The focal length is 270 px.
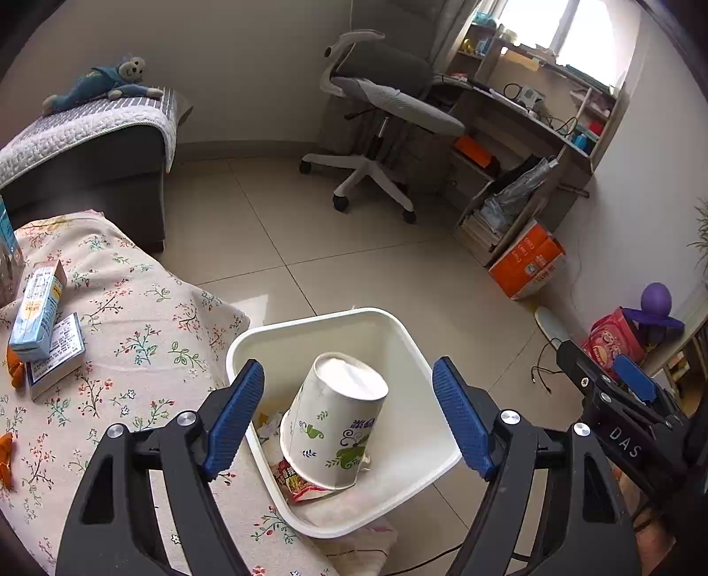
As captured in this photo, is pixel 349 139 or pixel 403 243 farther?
pixel 349 139

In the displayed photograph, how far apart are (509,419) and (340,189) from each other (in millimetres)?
1026

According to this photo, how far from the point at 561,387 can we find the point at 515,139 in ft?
3.978

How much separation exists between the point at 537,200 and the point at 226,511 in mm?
1290

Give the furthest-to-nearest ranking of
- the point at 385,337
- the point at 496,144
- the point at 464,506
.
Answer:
1. the point at 496,144
2. the point at 464,506
3. the point at 385,337

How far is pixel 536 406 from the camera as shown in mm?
674

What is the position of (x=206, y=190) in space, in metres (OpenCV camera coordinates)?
(-0.522, -0.379, 0.855)

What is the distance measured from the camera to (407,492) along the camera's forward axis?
0.205 metres

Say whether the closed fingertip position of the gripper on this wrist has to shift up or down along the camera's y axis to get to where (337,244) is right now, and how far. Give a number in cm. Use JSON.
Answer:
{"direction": "up", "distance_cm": 19.3}

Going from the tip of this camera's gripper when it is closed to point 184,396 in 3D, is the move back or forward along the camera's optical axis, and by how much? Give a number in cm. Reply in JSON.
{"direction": "forward", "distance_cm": 7.3}

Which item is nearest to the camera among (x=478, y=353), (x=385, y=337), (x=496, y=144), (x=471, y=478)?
(x=385, y=337)

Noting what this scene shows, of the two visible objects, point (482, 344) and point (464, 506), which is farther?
point (482, 344)

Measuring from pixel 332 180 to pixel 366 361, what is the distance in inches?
40.31

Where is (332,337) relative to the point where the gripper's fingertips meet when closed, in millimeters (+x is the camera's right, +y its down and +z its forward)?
(-20, 20, 204)

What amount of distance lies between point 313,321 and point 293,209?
0.723m

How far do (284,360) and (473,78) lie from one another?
1.721m

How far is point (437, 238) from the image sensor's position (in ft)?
3.774

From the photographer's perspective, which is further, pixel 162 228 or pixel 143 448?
pixel 162 228

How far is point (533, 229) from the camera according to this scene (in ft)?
3.005

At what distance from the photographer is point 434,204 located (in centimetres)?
143.3

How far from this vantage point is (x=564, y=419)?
2.195 ft

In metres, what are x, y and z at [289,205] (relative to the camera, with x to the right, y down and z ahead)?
(-0.216, -0.319, 0.941)

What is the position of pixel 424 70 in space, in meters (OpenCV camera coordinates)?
(0.360, -1.053, 0.931)

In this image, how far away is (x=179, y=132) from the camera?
0.847 metres

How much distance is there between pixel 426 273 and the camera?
937 millimetres

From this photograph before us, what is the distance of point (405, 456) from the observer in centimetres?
34.4

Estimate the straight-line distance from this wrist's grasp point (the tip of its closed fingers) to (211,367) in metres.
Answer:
0.186
